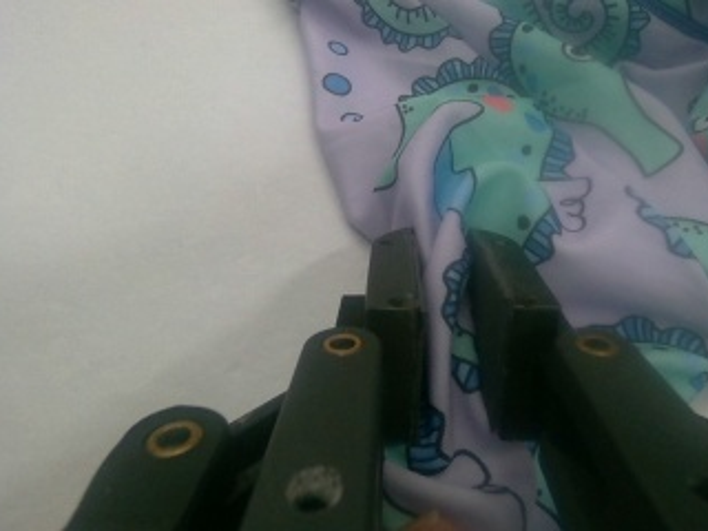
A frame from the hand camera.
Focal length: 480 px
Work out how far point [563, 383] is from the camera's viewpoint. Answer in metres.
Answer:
0.067
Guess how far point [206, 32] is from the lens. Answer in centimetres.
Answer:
15.6
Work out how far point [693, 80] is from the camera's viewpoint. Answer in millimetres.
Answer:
148
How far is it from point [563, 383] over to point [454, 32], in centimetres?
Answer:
13.0
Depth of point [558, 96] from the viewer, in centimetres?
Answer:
14.2
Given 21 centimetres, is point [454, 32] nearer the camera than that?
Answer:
Yes.
